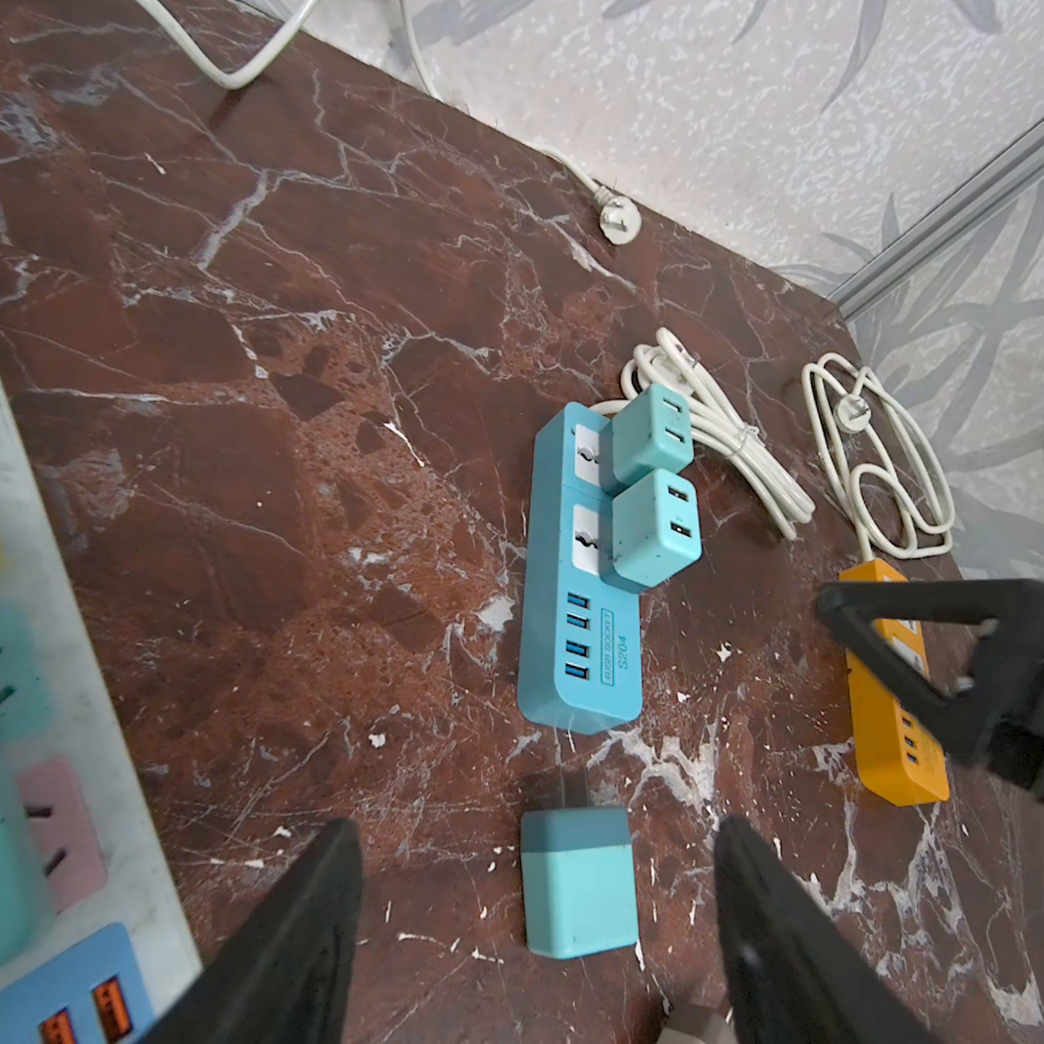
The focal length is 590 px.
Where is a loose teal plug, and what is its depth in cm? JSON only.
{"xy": [578, 892], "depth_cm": 22.2}
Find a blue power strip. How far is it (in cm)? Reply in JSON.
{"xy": [578, 579], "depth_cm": 27.8}
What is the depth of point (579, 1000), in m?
0.23
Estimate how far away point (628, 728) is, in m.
0.30
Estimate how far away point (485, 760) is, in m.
0.25
